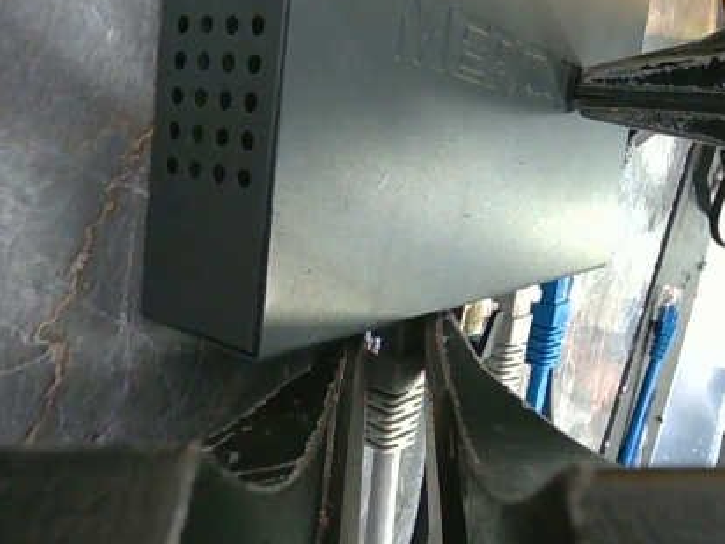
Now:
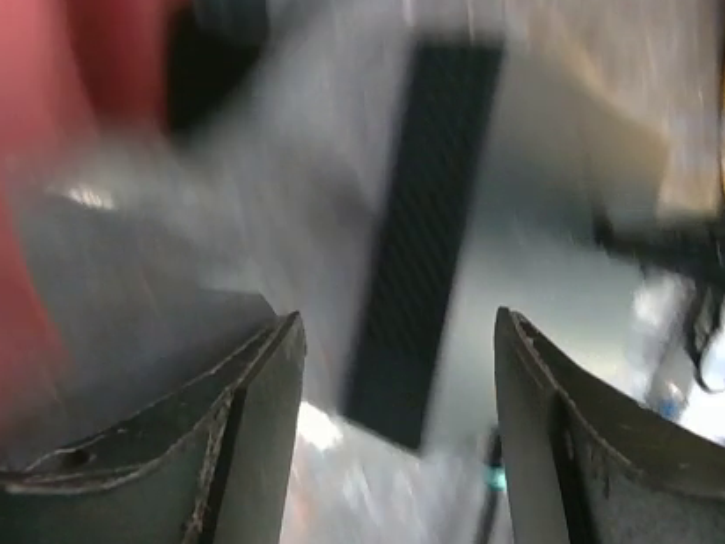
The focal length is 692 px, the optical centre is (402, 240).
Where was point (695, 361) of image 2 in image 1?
[711, 217]
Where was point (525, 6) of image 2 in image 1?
out of view
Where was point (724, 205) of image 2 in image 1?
out of view
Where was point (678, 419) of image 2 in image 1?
[693, 283]
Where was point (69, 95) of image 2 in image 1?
out of view
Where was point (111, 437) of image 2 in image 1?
on the gripper
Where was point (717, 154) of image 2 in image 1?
out of view
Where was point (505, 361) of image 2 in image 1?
on the gripper
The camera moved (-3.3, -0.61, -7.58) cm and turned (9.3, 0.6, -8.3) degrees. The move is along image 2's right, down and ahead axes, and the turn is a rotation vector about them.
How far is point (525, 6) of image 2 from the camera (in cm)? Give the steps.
In image 1: out of view, so can't triangulate
Depth by eye ≈ 21.1 cm
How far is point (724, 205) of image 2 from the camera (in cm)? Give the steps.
In image 1: out of view, so can't triangulate
Depth by eye ≈ 53.9 cm
